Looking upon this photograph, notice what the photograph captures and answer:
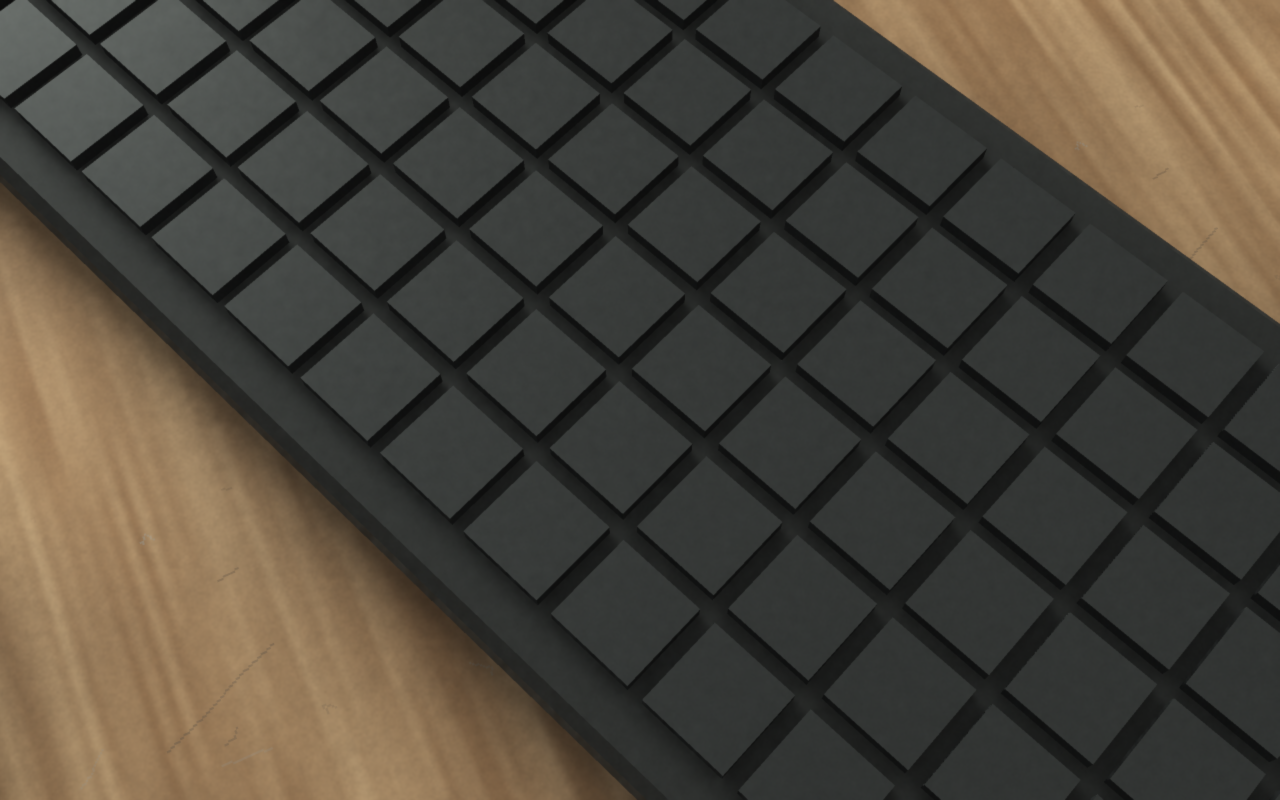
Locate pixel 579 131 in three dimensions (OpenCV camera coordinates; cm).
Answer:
(-1.1, -4.8, 25.4)

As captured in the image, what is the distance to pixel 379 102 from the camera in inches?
9.97

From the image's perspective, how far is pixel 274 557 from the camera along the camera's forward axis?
0.780 feet

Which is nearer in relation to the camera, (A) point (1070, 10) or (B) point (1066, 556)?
(B) point (1066, 556)

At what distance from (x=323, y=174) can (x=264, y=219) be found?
0.042 feet

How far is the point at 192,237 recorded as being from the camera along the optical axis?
24.2 cm

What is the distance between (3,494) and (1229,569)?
19.9cm

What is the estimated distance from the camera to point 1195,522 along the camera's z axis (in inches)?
8.75

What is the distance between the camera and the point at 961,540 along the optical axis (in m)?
0.221

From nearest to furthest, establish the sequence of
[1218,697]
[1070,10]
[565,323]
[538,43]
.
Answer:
[1218,697], [565,323], [538,43], [1070,10]

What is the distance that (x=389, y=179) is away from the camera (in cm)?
25.0

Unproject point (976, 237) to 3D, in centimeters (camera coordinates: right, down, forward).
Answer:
(5.7, -2.7, 24.2)

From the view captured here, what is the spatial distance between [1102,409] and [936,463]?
0.029 meters

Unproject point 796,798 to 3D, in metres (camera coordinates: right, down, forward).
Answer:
(0.022, 0.057, 0.206)

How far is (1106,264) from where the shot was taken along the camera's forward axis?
0.240 m

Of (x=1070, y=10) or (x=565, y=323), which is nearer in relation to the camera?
(x=565, y=323)

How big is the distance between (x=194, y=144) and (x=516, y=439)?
0.267 ft

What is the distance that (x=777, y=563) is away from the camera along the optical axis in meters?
0.220

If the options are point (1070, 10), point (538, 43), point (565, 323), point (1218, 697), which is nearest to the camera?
point (1218, 697)

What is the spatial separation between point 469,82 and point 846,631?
117 mm

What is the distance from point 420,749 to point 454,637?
18mm

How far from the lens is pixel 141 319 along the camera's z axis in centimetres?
25.5

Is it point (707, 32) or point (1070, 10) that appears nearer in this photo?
point (707, 32)
